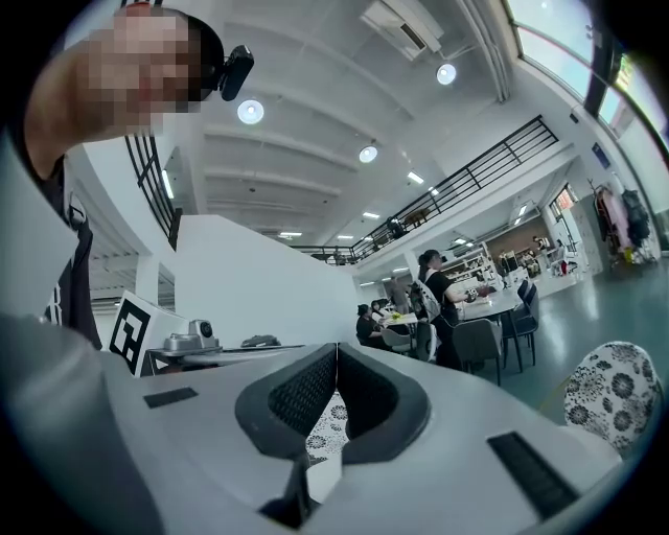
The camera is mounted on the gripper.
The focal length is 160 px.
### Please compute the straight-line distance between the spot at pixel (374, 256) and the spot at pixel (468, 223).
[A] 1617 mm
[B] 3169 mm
B

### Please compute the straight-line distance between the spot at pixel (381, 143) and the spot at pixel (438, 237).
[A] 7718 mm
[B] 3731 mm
B

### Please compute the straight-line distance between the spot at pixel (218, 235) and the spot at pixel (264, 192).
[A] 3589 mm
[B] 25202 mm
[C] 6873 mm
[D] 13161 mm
A

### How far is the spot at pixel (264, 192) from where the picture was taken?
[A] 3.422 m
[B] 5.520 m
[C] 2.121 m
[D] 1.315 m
B

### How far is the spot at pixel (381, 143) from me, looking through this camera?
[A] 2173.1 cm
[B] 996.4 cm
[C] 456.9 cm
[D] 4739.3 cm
C

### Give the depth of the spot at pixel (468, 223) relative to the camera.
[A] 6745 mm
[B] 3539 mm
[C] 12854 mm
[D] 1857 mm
B

